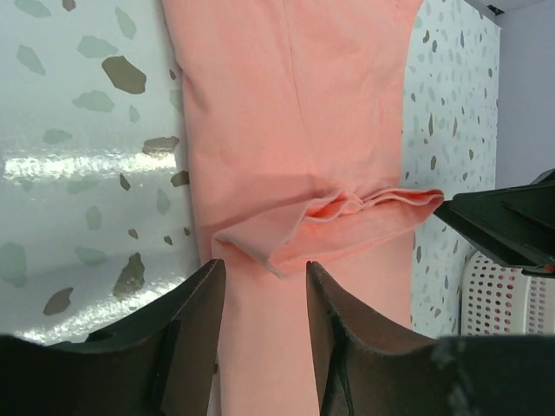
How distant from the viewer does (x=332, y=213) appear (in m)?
0.23

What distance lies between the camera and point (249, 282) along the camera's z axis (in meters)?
0.21

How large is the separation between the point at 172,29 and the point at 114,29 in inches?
1.13

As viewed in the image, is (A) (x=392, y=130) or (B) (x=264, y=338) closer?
(B) (x=264, y=338)

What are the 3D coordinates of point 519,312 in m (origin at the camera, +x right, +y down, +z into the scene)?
(0.305, 0.132, 0.432)

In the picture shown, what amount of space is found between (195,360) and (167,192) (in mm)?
113

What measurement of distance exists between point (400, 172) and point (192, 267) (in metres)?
0.23

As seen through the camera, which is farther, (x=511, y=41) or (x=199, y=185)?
(x=511, y=41)

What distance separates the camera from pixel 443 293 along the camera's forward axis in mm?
461

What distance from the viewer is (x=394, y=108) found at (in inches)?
12.98

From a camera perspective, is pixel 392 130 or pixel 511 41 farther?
pixel 511 41

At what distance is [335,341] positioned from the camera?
7.1 cm

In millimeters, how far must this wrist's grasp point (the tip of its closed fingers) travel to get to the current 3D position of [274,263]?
42

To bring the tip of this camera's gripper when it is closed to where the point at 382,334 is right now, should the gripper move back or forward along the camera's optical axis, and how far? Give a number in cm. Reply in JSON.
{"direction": "back", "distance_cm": 7.8}

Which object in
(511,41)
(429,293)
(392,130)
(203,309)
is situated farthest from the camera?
(511,41)

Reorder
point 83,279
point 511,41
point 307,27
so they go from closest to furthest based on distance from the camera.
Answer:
1. point 83,279
2. point 307,27
3. point 511,41

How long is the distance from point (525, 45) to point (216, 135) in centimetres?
62.4

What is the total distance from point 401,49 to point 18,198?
33.3 cm

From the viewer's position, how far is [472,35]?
47.1 centimetres

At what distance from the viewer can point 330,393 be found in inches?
3.03

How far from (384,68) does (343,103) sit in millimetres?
70

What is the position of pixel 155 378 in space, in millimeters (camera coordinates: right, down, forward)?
(-24, 31, 63)

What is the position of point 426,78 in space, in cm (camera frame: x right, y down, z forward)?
(16.3, -15.1, 38.3)

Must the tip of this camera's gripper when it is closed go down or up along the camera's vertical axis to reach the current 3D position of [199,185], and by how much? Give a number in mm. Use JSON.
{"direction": "up", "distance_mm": 39}

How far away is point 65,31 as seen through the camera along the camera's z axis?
14.7 centimetres

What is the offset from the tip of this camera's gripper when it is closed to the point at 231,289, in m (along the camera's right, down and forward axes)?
(-0.022, 0.022, 0.049)

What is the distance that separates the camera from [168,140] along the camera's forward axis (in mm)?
183
